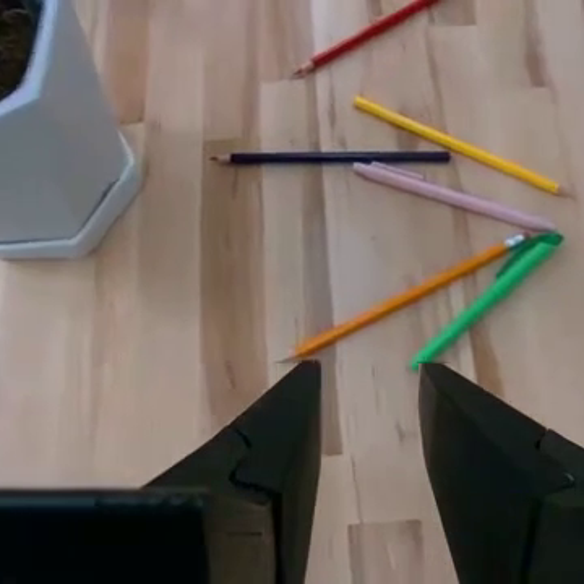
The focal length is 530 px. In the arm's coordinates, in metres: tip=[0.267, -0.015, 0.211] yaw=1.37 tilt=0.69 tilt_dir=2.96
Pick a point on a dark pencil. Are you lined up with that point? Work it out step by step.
Dark pencil: at (242, 156)
Going straight down, the gripper lands at: (355, 450)
Gap right in the picture ≈ -0.080 m
Gap up in the picture ≈ 0.206 m
Picture right, in the arm's axes = (cos(yaw), sin(yaw)) = (cos(1.37), sin(1.37)) = (0.199, 0.980)
Picture up, in the arm's axes = (-sin(yaw), cos(yaw)) = (-0.980, 0.199)
Move = gap right * picture right + gap up * picture up = -0.080 * (0.199, 0.980) + 0.206 * (-0.980, 0.199) = (-0.218, -0.037) m
Target = tip + move = (0.267, -0.015) + (-0.218, -0.037) = (0.049, -0.052) m
Distance to move = sqrt((-0.218)^2 + (-0.037)^2) = 0.221 m
Lined up (within 0.02 m)? 0.221 >= 0.02, so no
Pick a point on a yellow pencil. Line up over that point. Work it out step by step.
Yellow pencil: at (455, 145)
Going straight down, the gripper lands at: (355, 450)
Gap right in the picture ≈ 0.077 m
Gap up in the picture ≈ 0.215 m
Picture right, in the arm's axes = (cos(yaw), sin(yaw)) = (cos(1.37), sin(1.37)) = (0.199, 0.980)
Picture up, in the arm's axes = (-sin(yaw), cos(yaw)) = (-0.980, 0.199)
Move = gap right * picture right + gap up * picture up = 0.077 * (0.199, 0.980) + 0.215 * (-0.980, 0.199) = (-0.195, 0.118) m
Target = tip + move = (0.267, -0.015) + (-0.195, 0.118) = (0.072, 0.103) m
Distance to move = sqrt((-0.195)^2 + 0.118^2) = 0.228 m
Lined up already (within 0.02 m)? 0.228 >= 0.02, so no
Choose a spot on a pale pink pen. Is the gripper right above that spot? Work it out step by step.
Pale pink pen: at (401, 179)
Going straight down, the gripper lands at: (355, 450)
Gap right in the picture ≈ 0.036 m
Gap up in the picture ≈ 0.185 m
Picture right, in the arm's axes = (cos(yaw), sin(yaw)) = (cos(1.37), sin(1.37)) = (0.199, 0.980)
Picture up, in the arm's axes = (-sin(yaw), cos(yaw)) = (-0.980, 0.199)
Move = gap right * picture right + gap up * picture up = 0.036 * (0.199, 0.980) + 0.185 * (-0.980, 0.199) = (-0.174, 0.072) m
Target = tip + move = (0.267, -0.015) + (-0.174, 0.072) = (0.093, 0.057) m
Distance to move = sqrt((-0.174)^2 + 0.072^2) = 0.188 m
Lined up (within 0.02 m)? 0.188 >= 0.02, so no
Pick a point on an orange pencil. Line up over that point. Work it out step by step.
Orange pencil: at (498, 250)
Going straight down, the gripper lands at: (355, 450)
Gap right in the picture ≈ 0.100 m
Gap up in the picture ≈ 0.130 m
Picture right, in the arm's axes = (cos(yaw), sin(yaw)) = (cos(1.37), sin(1.37)) = (0.199, 0.980)
Picture up, in the arm's axes = (-sin(yaw), cos(yaw)) = (-0.980, 0.199)
Move = gap right * picture right + gap up * picture up = 0.100 * (0.199, 0.980) + 0.130 * (-0.980, 0.199) = (-0.108, 0.124) m
Target = tip + move = (0.267, -0.015) + (-0.108, 0.124) = (0.159, 0.109) m
Distance to move = sqrt((-0.108)^2 + 0.124^2) = 0.164 m
Lined up already (within 0.02 m)? 0.164 >= 0.02, so no
